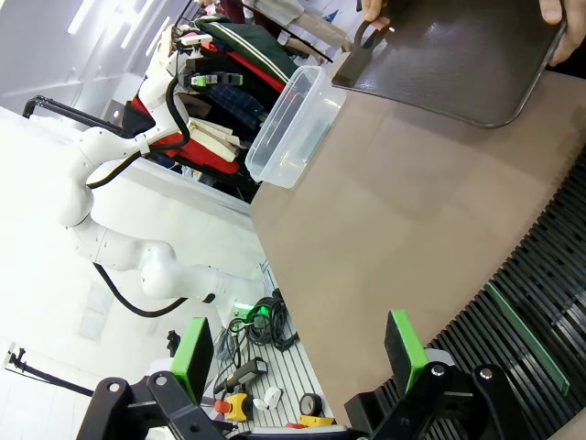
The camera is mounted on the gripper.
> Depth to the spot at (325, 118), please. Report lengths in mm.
793
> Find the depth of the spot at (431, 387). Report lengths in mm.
105
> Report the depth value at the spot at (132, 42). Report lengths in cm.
442.2
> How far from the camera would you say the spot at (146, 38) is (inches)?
190.9
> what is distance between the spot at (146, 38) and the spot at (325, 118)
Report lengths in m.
5.805
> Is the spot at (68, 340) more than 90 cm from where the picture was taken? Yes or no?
yes
